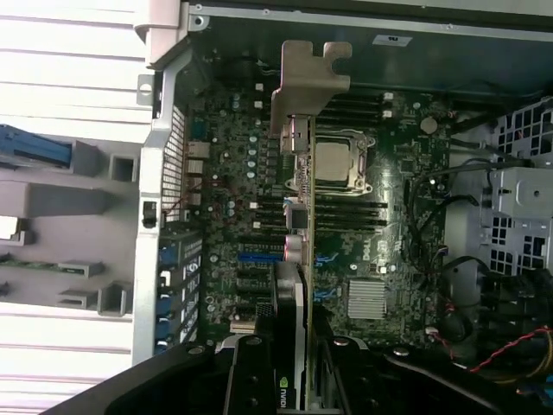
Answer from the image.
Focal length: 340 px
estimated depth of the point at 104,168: 41.1cm.
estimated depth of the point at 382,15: 25.1cm.
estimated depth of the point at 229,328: 40.2cm.
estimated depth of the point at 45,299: 40.8cm.
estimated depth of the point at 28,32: 41.5cm.
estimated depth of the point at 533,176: 32.2cm.
